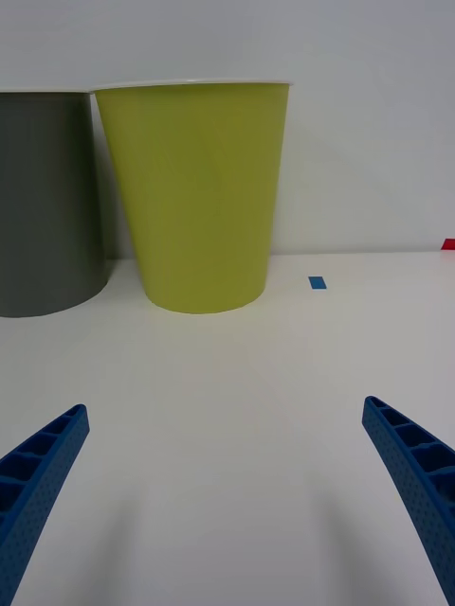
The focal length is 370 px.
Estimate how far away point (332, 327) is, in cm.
39.6
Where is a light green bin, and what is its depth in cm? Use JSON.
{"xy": [197, 194], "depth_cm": 35.3}
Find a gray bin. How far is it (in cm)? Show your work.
Pixel: (43, 204)
Edges: (58, 92), (58, 311)
Span in the image = 311 - 92 = 219 px
True span ≈ 23.0 cm
Distance = focal length × true span / span in the image = 370 × 23.0 / 219 = 38.9 cm
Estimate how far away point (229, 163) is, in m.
0.34
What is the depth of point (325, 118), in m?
0.49
